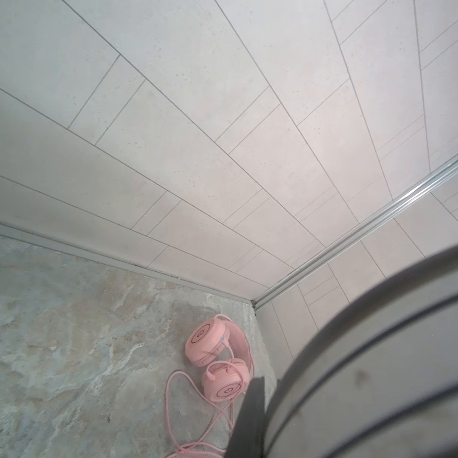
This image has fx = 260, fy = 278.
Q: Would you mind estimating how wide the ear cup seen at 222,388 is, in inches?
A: 3.7 inches
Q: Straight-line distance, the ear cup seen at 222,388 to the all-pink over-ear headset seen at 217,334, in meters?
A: 0.098 meters
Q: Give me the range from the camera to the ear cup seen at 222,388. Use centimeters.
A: 52.0 centimeters
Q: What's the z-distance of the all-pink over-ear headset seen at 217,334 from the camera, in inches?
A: 21.3 inches
